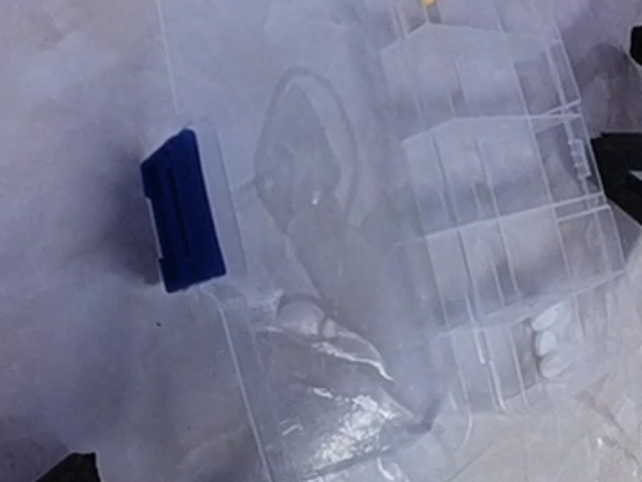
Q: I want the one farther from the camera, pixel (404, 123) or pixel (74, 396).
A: pixel (404, 123)
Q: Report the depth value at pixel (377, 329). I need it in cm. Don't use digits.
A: fifteen centimetres
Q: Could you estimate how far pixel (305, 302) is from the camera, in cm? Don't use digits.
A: fourteen centimetres
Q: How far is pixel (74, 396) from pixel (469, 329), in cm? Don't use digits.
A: ten centimetres
